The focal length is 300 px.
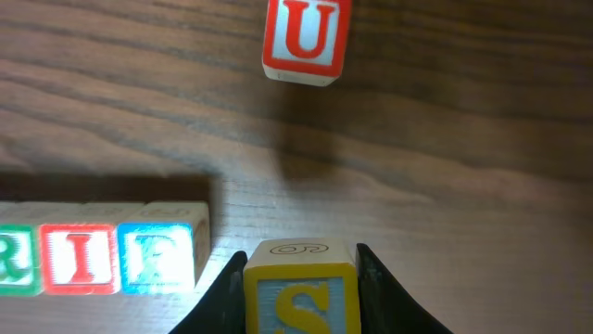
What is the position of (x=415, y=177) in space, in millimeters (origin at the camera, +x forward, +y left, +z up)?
(152, -62, -6)

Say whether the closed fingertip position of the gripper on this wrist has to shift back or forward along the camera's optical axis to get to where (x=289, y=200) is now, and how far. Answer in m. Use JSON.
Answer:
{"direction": "forward", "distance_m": 0.056}

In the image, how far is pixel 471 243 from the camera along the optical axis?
6.24 inches

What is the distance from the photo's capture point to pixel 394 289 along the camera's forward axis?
0.219ft

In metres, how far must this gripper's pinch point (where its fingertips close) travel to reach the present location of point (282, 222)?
0.06

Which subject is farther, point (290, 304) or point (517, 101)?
point (517, 101)

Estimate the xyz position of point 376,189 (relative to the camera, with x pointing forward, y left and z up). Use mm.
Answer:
(152, -42, -12)

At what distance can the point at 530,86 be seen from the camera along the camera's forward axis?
14.8 cm

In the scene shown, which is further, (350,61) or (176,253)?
(350,61)

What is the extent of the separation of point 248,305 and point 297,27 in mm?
94

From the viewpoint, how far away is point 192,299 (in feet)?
0.51

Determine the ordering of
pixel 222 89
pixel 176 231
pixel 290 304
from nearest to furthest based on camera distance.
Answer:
pixel 290 304, pixel 176 231, pixel 222 89

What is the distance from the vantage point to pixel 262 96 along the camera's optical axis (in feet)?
0.47

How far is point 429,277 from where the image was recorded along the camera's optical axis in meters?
0.16

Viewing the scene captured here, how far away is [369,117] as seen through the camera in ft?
0.48

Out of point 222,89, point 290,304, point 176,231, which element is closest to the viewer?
point 290,304

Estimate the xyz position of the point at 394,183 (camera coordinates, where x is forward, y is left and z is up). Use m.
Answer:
(0.152, -0.051, -0.009)

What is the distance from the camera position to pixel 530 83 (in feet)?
0.49

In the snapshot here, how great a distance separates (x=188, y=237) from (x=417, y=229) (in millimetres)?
113

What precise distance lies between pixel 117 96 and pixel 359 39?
117 mm

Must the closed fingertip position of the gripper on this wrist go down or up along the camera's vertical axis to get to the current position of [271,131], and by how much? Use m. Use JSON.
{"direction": "up", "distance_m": 0.051}

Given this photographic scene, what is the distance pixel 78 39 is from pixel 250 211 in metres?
0.11

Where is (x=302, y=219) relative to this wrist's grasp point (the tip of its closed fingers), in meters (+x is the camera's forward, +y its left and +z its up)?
(0.058, -0.005, 0.008)

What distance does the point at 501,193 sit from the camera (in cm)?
15.6

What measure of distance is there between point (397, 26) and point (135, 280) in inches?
6.34

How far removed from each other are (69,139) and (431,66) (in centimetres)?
17.7
